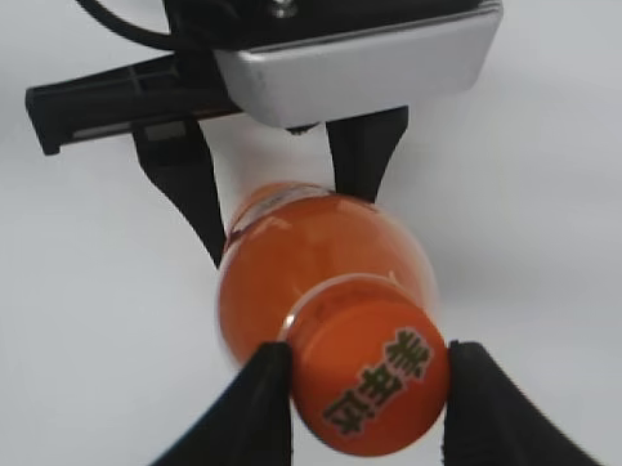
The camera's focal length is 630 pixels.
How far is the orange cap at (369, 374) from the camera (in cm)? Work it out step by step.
Physical span ≈ 3.5 cm
Endpoints: (361, 278), (377, 455)
Apparent span = √((377 − 361)² + (455 − 278)²) = 178 px
Distance = focal length × physical span ÷ apparent span = 630 × 3.5 ÷ 178 = 12.4 cm
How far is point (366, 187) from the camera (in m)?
0.27
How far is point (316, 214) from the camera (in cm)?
17.1
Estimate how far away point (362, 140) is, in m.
0.25
